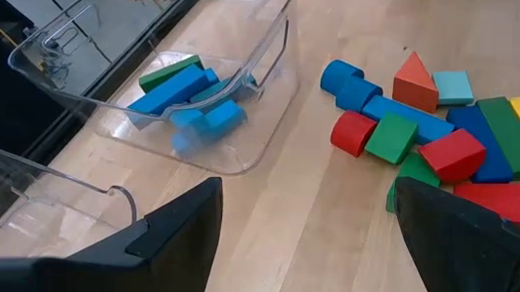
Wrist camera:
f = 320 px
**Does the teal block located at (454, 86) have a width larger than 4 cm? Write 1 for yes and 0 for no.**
0

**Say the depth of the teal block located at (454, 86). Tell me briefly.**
About 28.4 cm.

